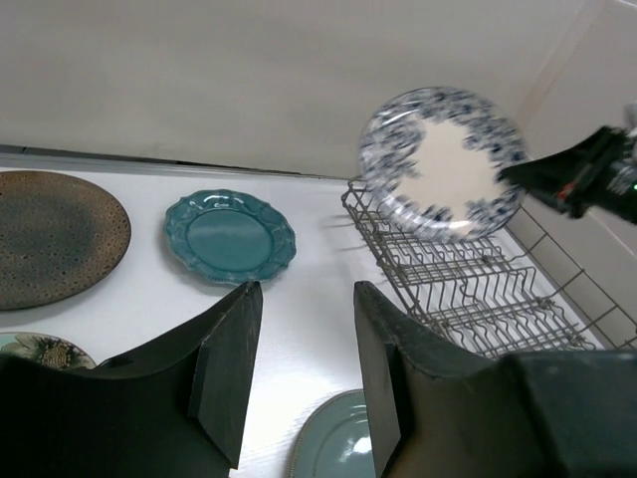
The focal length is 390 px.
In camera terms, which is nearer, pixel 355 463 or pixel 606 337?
pixel 355 463

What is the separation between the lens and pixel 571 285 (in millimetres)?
847

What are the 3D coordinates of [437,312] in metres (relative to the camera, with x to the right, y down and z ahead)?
(0.197, 0.114, 0.659)

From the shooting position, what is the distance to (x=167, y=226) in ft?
1.872

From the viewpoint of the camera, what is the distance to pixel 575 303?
828mm

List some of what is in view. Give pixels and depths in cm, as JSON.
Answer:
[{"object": "patterned greenish plate", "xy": [41, 350], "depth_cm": 40.9}, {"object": "rack", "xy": [449, 270], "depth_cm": 75.1}]

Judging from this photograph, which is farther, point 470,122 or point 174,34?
point 174,34

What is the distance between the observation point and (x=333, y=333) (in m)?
0.564

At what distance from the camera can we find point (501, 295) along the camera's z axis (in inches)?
29.66

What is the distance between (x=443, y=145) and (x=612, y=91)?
1.696 ft

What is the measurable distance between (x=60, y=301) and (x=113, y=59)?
35.8 centimetres

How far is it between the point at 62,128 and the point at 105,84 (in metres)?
0.106

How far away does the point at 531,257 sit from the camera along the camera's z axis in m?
0.908

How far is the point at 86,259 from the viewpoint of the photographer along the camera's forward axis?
503mm

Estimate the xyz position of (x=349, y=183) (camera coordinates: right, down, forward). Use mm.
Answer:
(57, -123, 787)

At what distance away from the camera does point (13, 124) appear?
23.06 inches

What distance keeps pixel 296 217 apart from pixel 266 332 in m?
0.254

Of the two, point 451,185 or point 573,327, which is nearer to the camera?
point 451,185
